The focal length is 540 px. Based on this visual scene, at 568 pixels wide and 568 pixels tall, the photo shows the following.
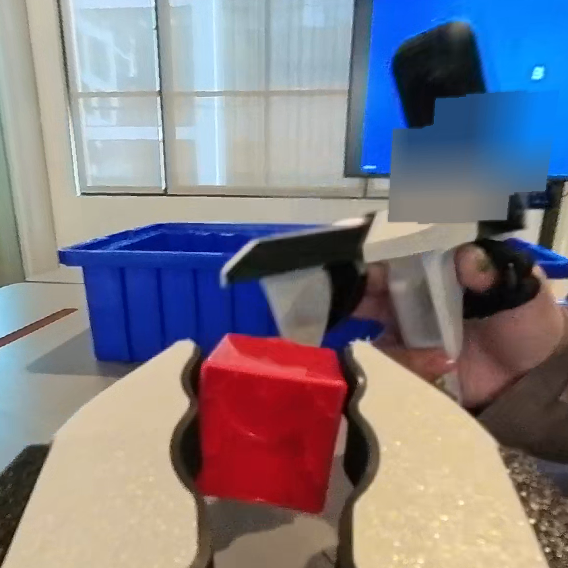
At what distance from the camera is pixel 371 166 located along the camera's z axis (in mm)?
2852

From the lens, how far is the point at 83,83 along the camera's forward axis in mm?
4367

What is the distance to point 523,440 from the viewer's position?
304mm

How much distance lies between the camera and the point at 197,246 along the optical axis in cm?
70.8

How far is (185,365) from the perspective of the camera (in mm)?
113

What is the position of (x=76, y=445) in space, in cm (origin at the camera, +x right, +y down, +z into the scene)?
(-3.6, 2.8, 8.9)

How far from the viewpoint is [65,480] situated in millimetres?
81

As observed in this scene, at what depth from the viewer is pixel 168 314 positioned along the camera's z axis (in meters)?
0.47

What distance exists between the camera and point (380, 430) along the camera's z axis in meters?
0.09

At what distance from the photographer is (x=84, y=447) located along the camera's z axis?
0.09 meters
